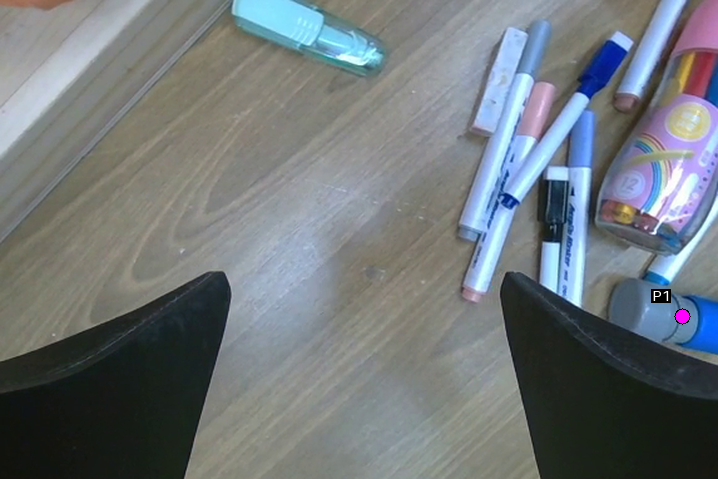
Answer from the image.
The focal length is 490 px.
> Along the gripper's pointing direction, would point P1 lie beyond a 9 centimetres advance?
no
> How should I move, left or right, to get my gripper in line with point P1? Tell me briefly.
From what I can see, right.
